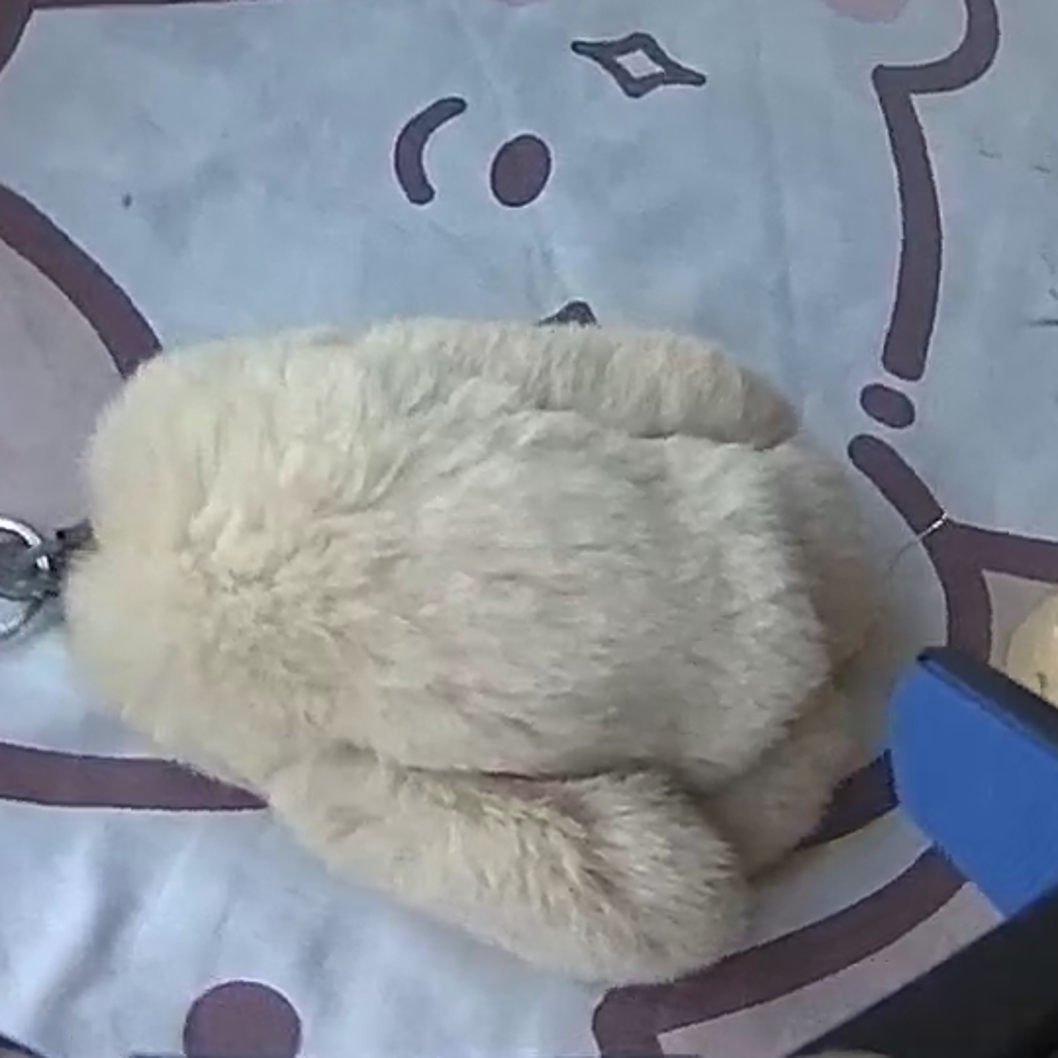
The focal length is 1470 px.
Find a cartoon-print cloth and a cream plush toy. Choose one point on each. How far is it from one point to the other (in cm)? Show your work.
Cartoon-print cloth: at (59, 10), depth ≈ 37.8 cm
Cream plush toy: at (528, 610), depth ≈ 22.7 cm
Offset in the image plane ≈ 17.0 cm
Depth offset = 37.8 - 22.7 = 15.1 cm
Distance = sqrt(offset in the image plane^2 + depth offset^2) = sqrt(17.0^2 + 15.1^2) = 22.7 cm
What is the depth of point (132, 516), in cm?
24.0
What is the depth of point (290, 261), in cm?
34.1
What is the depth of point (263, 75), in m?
0.373
